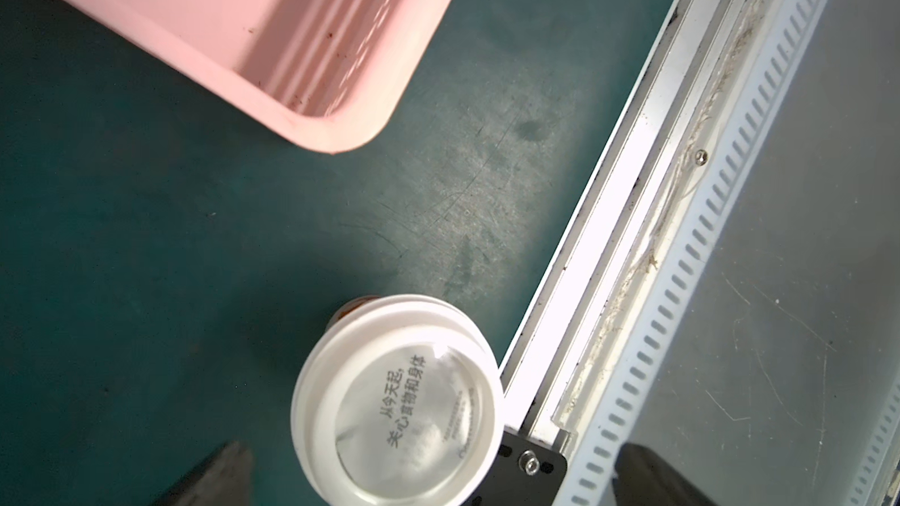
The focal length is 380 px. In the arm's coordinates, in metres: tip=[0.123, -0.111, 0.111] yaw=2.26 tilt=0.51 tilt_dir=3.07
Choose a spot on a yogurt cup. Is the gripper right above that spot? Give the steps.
Yogurt cup: pixel (396, 395)
Spot straight below the gripper: (401, 409)
Gap right in the image: about -0.002 m
Gap up in the image: about 0.005 m
Image right, in the arm's axes = (cos(yaw), sin(yaw)) = (cos(2.26), sin(2.26)) = (-0.636, 0.772)
Image up, in the arm's axes = (-sin(yaw), cos(yaw)) = (-0.772, -0.636)
Move = gap right * image right + gap up * image up = -0.002 * (-0.636, 0.772) + 0.005 * (-0.772, -0.636) = (-0.003, -0.005) m
New position = tip + move = (0.123, -0.111) + (-0.003, -0.005) = (0.120, -0.116) m
Distance to move = sqrt((-0.003)^2 + (-0.005)^2) = 0.006 m
Lined up (within 0.02 m)? 0.006 < 0.02, so yes
